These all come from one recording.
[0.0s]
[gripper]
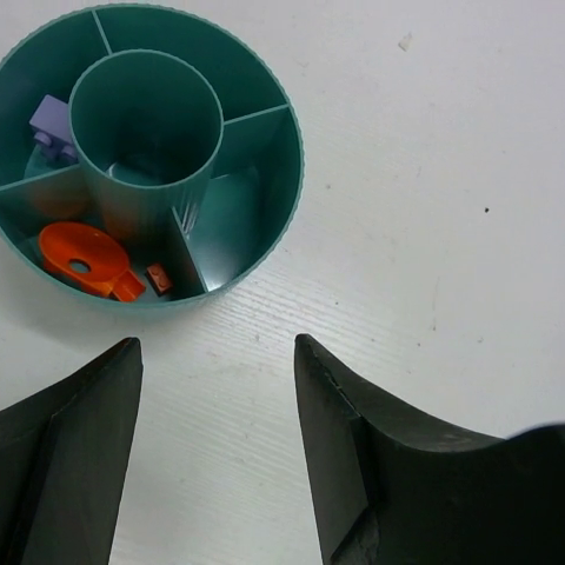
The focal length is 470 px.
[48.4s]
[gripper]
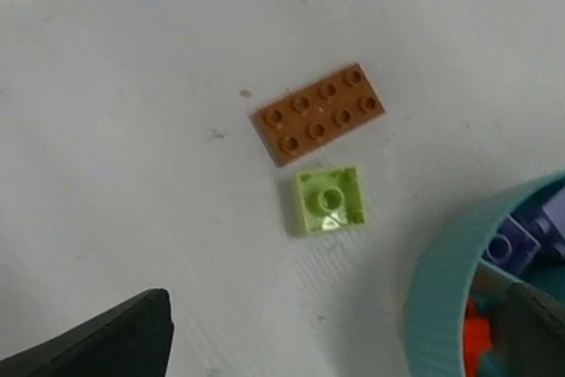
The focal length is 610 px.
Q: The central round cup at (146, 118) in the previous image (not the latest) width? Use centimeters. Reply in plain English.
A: Roughly 6.2 cm.
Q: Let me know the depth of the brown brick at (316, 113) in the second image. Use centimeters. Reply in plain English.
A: The brown brick at (316, 113) in the second image sits about 31.6 cm away.
